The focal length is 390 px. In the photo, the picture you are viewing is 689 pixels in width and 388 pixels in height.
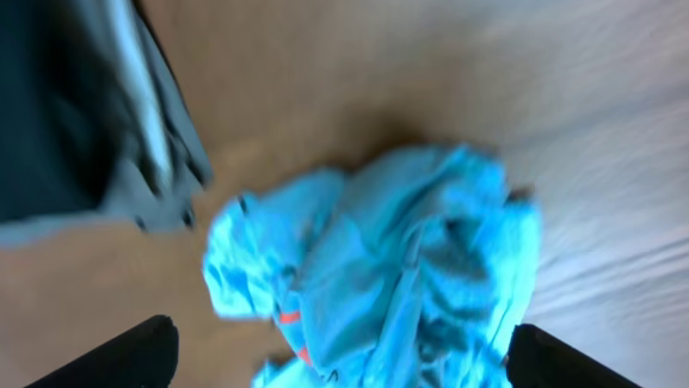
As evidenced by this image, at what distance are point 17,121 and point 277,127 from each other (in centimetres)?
15.4

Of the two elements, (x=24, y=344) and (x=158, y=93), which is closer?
(x=158, y=93)

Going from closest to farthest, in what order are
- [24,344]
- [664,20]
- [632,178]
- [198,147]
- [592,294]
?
[664,20], [632,178], [592,294], [198,147], [24,344]

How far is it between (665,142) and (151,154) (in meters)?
0.34

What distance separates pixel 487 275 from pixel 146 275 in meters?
0.34

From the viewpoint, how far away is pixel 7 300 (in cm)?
50.1

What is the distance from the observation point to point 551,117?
0.24 meters

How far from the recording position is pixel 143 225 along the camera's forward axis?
0.35 metres

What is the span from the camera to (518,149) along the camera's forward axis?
251 mm

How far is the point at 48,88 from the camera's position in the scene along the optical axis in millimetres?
219

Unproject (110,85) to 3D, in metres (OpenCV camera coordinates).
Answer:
(-0.162, -0.075, 0.268)

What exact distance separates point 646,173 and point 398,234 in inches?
6.18

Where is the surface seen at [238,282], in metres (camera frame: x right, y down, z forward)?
(-0.090, 0.075, 0.329)

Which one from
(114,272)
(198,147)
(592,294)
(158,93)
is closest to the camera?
(592,294)

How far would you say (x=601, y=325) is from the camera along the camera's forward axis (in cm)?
28.2

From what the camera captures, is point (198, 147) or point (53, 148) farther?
point (198, 147)

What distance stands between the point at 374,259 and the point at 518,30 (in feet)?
0.52

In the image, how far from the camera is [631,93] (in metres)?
0.22

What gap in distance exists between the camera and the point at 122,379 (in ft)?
0.24

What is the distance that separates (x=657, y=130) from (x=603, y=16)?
74 mm

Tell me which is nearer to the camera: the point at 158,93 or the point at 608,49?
the point at 608,49

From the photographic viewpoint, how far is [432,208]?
0.24m

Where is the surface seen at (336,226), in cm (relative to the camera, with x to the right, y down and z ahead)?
(-0.5, 1.8, 22.1)
